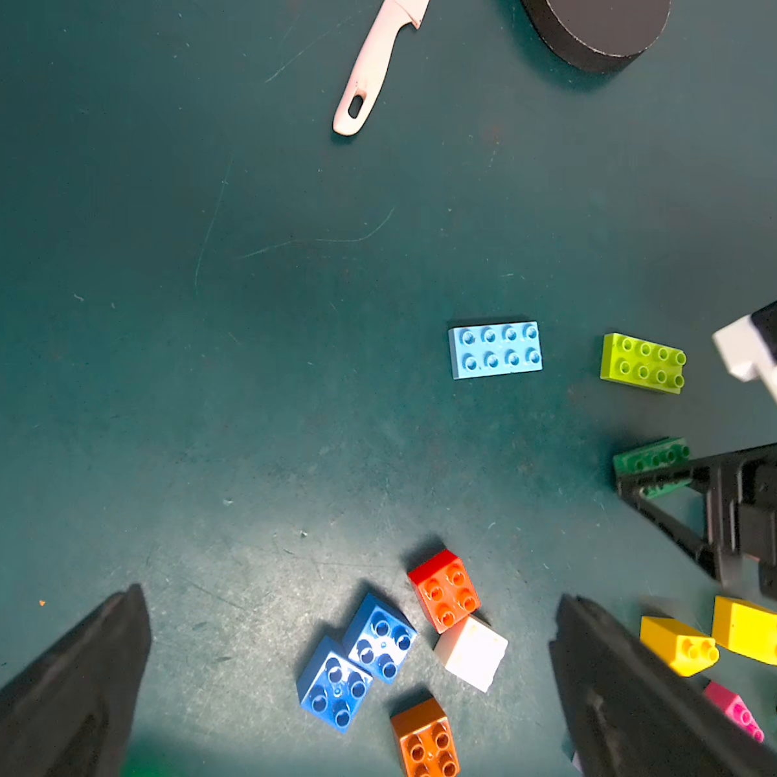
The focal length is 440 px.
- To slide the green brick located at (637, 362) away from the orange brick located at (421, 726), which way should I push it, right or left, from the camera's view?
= right
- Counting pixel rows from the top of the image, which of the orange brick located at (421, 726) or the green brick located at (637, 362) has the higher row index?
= the orange brick
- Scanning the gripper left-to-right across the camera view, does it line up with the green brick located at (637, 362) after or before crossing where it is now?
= after
